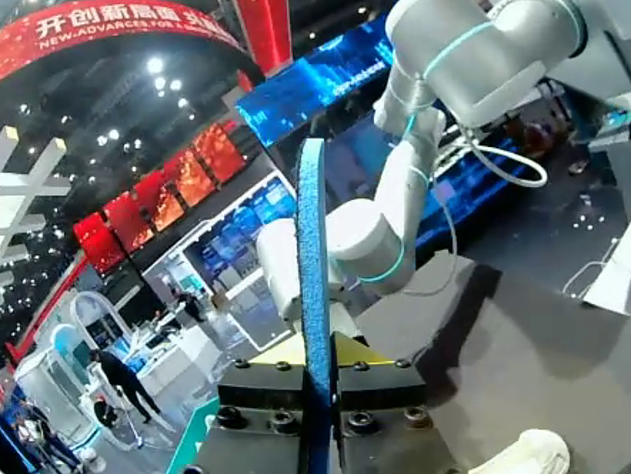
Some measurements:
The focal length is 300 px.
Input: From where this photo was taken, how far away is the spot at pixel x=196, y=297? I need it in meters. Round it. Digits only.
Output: 5.50
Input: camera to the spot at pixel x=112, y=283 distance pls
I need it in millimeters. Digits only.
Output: 5221
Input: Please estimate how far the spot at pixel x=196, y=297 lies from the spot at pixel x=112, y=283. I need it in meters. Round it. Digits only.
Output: 1.95
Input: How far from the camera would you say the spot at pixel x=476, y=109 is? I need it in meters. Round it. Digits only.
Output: 0.29
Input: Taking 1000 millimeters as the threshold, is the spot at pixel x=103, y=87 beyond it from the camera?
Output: Yes
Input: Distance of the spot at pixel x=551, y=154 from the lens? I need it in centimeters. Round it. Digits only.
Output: 256
